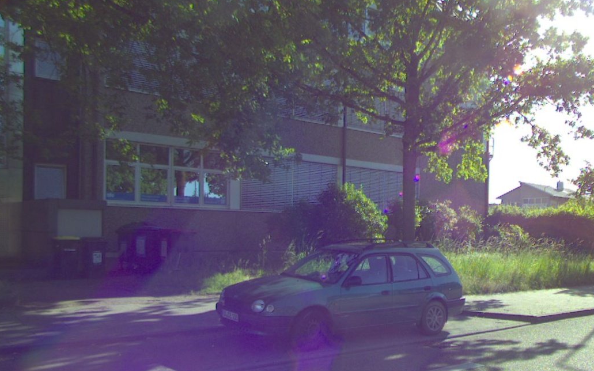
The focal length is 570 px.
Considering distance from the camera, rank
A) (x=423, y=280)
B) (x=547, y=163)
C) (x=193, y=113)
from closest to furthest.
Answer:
1. (x=423, y=280)
2. (x=193, y=113)
3. (x=547, y=163)

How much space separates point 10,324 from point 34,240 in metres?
8.57

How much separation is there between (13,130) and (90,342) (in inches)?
387

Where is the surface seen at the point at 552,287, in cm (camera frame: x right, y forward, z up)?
(730, 1557, -277)

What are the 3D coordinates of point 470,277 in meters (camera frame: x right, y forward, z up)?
(4.62, 14.66, -2.34)

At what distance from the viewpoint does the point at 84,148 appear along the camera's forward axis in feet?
63.2

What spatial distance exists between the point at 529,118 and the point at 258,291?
13.6 meters

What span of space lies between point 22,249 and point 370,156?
14.8 metres

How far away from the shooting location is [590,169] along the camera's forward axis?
23.4 m

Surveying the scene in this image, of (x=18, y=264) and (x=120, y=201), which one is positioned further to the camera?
(x=120, y=201)

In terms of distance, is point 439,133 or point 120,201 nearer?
point 439,133

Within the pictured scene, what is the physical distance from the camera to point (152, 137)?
67.3 feet

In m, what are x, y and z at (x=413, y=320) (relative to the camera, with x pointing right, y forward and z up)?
(1.86, 8.80, -2.05)

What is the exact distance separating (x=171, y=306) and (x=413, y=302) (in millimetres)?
4379

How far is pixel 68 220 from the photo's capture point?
15597mm

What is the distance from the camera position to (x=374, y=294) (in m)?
8.22

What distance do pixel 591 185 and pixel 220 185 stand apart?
15.2 meters

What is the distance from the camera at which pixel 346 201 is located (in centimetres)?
1801

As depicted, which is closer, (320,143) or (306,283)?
(306,283)

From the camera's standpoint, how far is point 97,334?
26.2ft

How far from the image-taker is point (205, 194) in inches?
939

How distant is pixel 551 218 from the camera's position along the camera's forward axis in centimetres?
2767

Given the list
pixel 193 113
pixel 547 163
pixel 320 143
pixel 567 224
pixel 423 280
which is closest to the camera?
pixel 423 280
